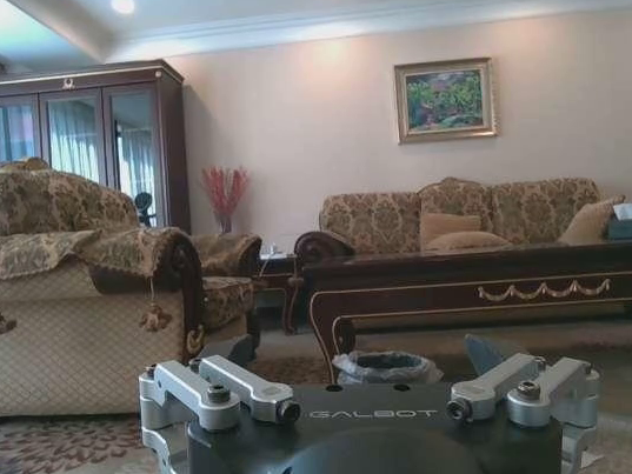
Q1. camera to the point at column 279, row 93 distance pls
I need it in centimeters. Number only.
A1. 404.8

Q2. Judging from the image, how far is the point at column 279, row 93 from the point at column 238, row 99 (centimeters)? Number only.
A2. 36.8

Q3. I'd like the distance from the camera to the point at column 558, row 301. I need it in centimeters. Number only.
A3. 163.7

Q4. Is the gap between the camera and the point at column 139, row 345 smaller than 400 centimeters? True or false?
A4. true

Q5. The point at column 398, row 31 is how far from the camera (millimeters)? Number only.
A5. 3935

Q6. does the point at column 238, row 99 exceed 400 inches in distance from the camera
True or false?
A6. false

